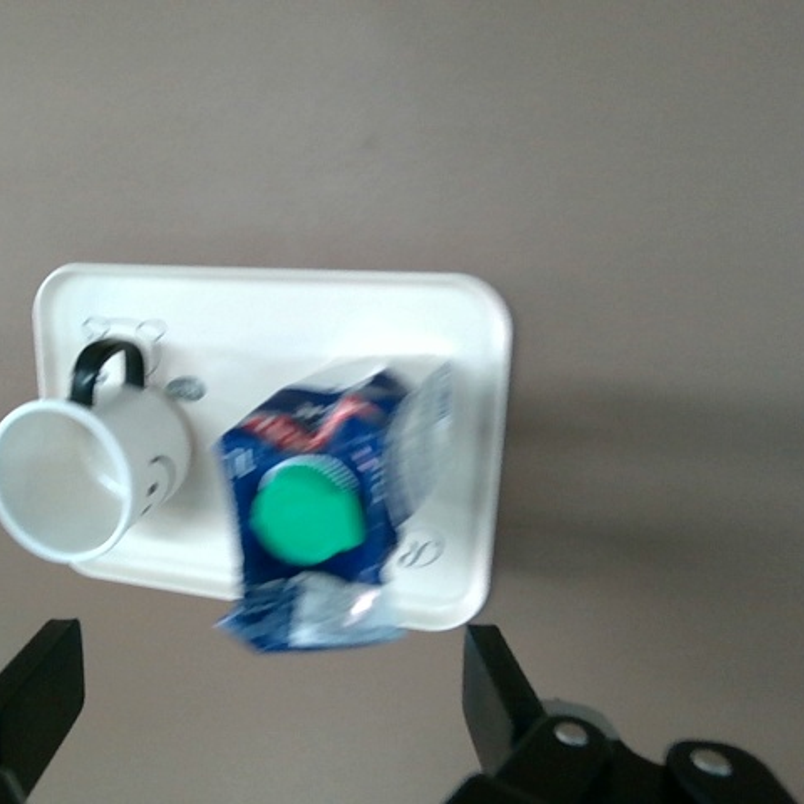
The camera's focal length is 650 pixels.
**Question:** vertical distance from gripper axis to the green cap @ (305, 515) (tool frame) (m)? Number only. Positive means up.
**Answer:** 0.020

**Question:** can u tell if the cup @ (77, 469) is left or right of gripper
**Answer:** left

**Question:** The green cap @ (305, 515), left or right of the fingertips, and how much (m)? Number only. Use signs: + is right.
**Answer:** 0.006

**Question:** How far to go forward till I'm level with the green cap @ (305, 515) (m)? Number only.
**Answer:** 0.043

